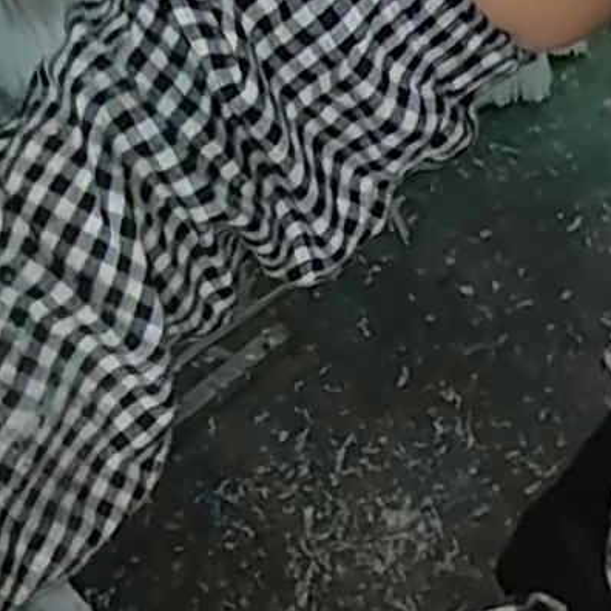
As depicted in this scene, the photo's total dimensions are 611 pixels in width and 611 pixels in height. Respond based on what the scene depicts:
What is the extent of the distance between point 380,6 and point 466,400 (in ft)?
3.292

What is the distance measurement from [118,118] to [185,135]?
27mm

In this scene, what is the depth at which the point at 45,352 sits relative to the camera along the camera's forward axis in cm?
28.5

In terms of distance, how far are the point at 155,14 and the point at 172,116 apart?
0.033 metres

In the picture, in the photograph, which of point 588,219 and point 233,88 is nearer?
point 233,88

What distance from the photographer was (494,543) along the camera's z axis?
1128 millimetres

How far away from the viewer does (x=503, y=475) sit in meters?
1.183

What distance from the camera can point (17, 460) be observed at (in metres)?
0.272

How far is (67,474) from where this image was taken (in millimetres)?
298

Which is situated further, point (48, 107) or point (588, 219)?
point (588, 219)

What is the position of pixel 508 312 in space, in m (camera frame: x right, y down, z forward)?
(0.278, 0.012, 1.338)

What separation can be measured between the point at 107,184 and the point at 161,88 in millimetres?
43

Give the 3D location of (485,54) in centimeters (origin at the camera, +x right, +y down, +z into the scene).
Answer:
(5.5, -7.6, 31.0)

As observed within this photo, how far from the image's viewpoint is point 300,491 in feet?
3.851

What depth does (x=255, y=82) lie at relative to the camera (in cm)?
30.1

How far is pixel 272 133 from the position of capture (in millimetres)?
310

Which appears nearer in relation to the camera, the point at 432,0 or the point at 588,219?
the point at 432,0

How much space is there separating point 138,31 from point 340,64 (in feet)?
0.217

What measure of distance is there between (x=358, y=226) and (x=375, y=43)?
0.235 ft

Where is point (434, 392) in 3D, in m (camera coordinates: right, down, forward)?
(0.169, 0.117, 1.265)

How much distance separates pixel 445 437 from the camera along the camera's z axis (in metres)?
1.217
